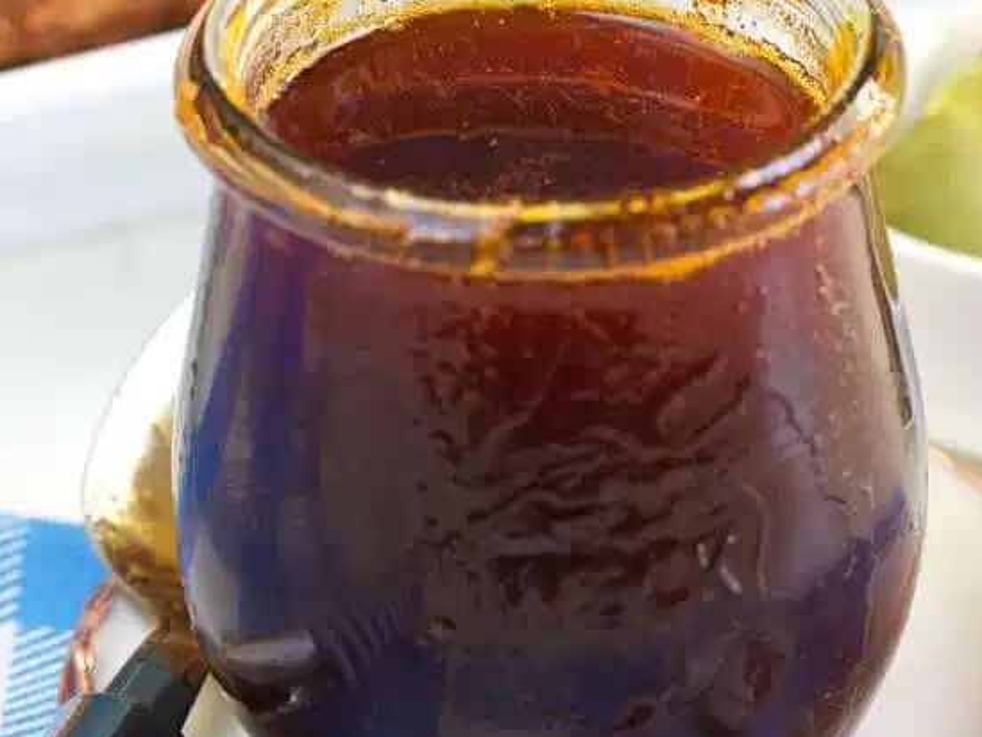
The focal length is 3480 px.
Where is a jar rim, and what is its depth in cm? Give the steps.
Position in the image: (541, 222)
Opposite edges: (176, 104), (902, 93)
Size in pixels = √((902 − 176)² + (104 − 93)²) = 726 px
True size ≈ 6.2 cm
Distance = focal length × true size / size in pixels = 3480 × 6.2 / 726 = 29.7 cm
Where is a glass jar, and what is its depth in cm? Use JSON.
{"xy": [544, 415], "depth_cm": 29.4}
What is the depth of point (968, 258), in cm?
39.3
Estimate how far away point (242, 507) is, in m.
0.309
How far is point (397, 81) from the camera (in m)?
0.324
